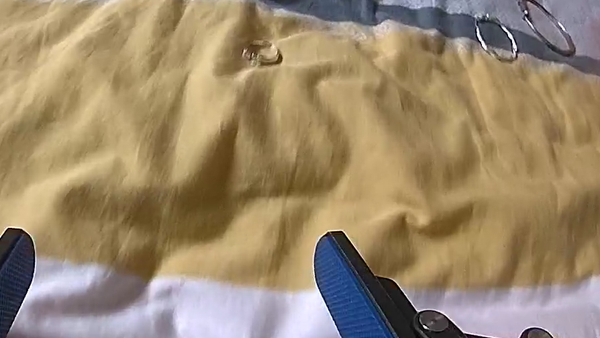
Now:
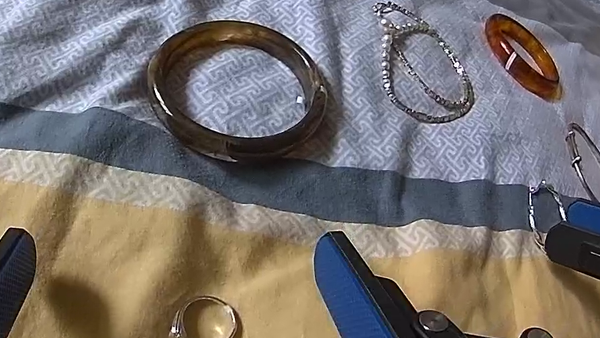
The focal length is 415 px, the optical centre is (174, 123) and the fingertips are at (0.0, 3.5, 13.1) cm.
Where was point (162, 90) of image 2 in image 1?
out of view
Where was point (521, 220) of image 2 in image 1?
[469, 34]
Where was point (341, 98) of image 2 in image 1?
out of view
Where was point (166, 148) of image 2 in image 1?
out of view
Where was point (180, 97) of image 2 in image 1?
out of view
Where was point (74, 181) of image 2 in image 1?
out of view
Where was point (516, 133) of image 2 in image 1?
out of view
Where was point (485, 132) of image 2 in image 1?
out of view
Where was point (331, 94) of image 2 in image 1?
out of view
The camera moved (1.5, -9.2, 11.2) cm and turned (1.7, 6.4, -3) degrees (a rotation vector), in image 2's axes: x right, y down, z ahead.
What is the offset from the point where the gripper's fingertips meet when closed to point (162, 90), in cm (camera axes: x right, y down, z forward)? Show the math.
In image 1: out of view, so can't triangulate
Depth ≈ 16.7 cm
Right of the camera = (x - centre x) * depth / focal length = (162 - 174) * 16.7 / 415 = -0.5 cm
Down from the camera = (y - centre y) * depth / focal length = (90 - 123) * 16.7 / 415 = -1.3 cm
From the fingertips = (right, down, depth) - fingertips = (-0.5, -1.3, 16.7) - (0.0, 3.5, 13.1) = (-0.5, -4.8, 3.6) cm
Between the fingers? no
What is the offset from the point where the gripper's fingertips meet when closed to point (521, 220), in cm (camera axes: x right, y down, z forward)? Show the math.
In image 1: (469, 34)
Lens distortion: too large to triangulate
Depth ≈ 14.4 cm
Right of the camera ≈ 16.8 cm
Down from the camera ≈ 4.7 cm
From the fingertips = (right, down, depth) - fingertips = (16.8, 4.7, 14.4) - (0.0, 3.5, 13.1) = (16.8, 1.2, 1.3) cm
Between the fingers? no
